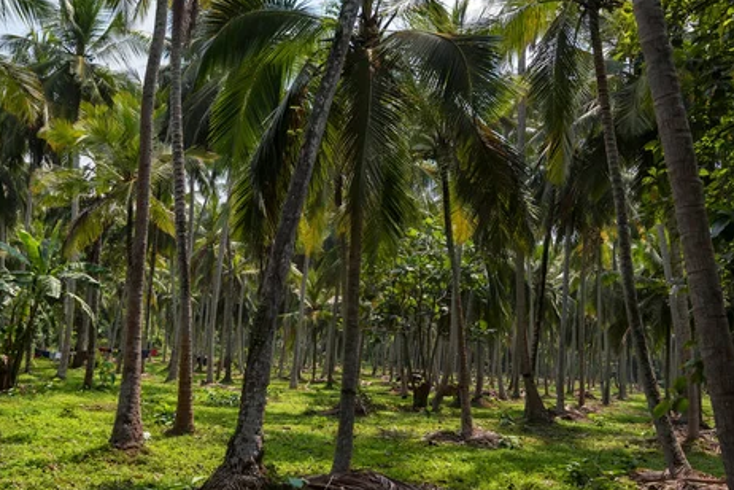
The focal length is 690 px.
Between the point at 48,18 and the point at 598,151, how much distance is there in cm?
1180

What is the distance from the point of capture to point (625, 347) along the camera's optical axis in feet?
134

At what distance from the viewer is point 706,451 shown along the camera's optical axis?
591 inches

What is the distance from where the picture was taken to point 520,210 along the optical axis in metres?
10.8

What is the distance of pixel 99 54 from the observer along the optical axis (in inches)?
940

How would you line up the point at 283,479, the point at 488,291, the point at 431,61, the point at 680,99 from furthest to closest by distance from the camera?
the point at 488,291, the point at 431,61, the point at 283,479, the point at 680,99

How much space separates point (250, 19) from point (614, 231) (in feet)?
59.3

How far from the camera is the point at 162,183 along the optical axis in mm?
19216

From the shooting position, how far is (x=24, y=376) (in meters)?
22.6

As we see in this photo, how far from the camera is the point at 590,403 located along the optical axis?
31574 millimetres

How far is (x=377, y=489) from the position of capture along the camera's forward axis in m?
8.09

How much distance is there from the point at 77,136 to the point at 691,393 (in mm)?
15746

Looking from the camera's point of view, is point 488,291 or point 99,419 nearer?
point 99,419

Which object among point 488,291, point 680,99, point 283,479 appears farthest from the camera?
point 488,291

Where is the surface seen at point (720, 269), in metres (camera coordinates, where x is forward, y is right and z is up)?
(5.13, 2.55, -0.18)

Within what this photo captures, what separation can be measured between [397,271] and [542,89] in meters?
10.1

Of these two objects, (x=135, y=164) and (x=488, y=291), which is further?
(x=488, y=291)

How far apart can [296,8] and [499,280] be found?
54.0ft

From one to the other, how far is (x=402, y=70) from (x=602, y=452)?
910 cm

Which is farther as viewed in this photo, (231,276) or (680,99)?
(231,276)

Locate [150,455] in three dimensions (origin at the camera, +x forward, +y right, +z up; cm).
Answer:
(1005, -324, -315)

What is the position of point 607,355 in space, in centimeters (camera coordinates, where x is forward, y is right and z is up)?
(2941, 1007, -464)

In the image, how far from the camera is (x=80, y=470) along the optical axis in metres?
8.78
